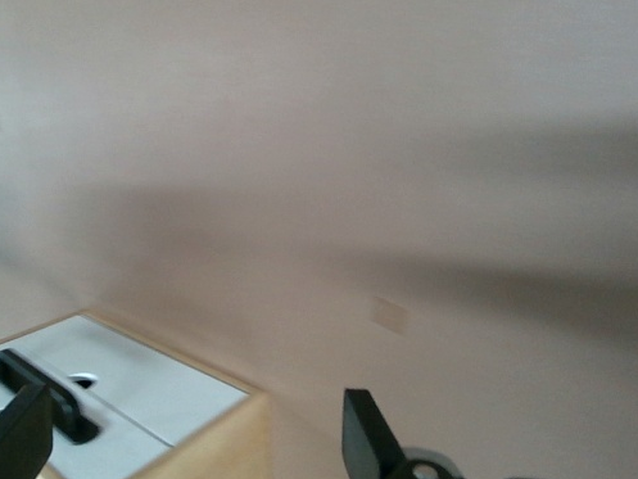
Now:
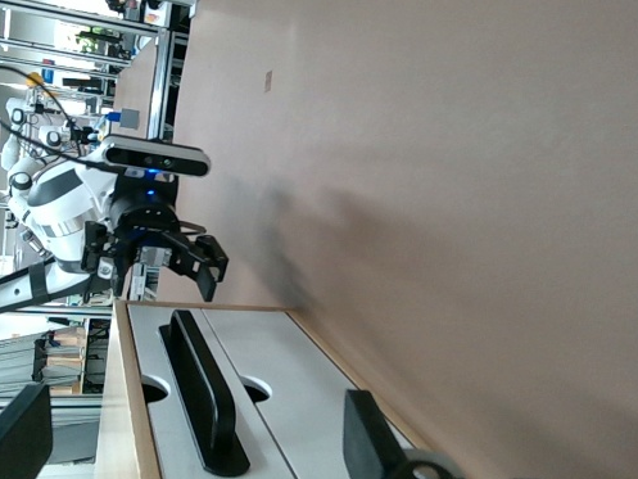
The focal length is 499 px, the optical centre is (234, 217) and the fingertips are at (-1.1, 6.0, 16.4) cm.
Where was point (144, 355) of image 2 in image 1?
out of view
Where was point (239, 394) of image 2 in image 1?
[74, 389]
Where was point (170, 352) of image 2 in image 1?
[7, 384]
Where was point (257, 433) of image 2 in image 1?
[96, 407]
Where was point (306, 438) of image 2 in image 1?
[129, 395]
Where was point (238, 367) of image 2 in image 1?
[66, 371]
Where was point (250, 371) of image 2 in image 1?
[76, 370]
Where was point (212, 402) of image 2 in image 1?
[60, 402]
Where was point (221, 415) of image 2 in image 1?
[73, 407]
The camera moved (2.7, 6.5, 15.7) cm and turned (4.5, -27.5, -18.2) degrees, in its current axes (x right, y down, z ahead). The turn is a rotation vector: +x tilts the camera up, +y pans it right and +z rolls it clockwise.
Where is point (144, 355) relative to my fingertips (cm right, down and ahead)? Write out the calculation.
Same point in image 1: out of view, so can't triangulate
Estimated depth ≈ 40.8 cm
Right of the camera = (x - centre x) · depth / focal length = (144 - 234) · 40.8 / 499 = -7.4 cm
Down from the camera = (y - centre y) · depth / focal length = (355 - 217) · 40.8 / 499 = 11.3 cm
From the fingertips = (right, down, depth) - fingertips = (-7.4, 11.3, 40.8) - (-1.1, 6.0, 16.4) = (-6.3, 5.3, 24.4) cm
Between the fingers? no
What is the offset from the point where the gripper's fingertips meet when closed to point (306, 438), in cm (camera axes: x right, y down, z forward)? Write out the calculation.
Same point in image 1: (129, 395)
Lens distortion: small
Corrected for the turn = (129, 395) rotated by (-4.5, 27.5, 18.2) degrees = (311, 434)
Shift in x = 311 - 306 = 5 px, too small to triangulate
Estimated depth ≈ 32.6 cm
Right of the camera = (x - centre x) · depth / focal length = (306 - 234) · 32.6 / 499 = 4.7 cm
Down from the camera = (y - centre y) · depth / focal length = (438 - 217) · 32.6 / 499 = 14.4 cm
From the fingertips = (right, down, depth) - fingertips = (4.7, 14.4, 32.6) - (-1.1, 6.0, 16.4) = (5.8, 8.4, 16.2) cm
Between the fingers? no
